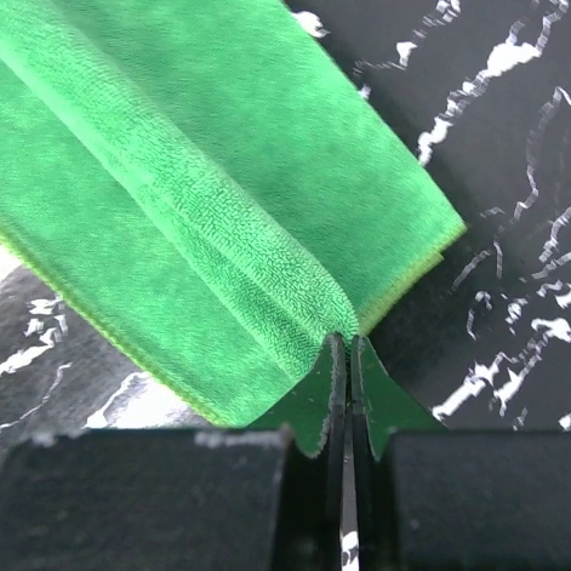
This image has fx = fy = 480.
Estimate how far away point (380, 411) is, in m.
0.087
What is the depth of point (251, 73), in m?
0.200
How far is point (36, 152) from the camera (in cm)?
18.9
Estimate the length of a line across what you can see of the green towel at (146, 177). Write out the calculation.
Physical size ≈ 14.8 cm
Opposite edges: (46, 278), (297, 27)
Size in pixels = √((297 − 46)² + (278 − 27)²) = 355 px
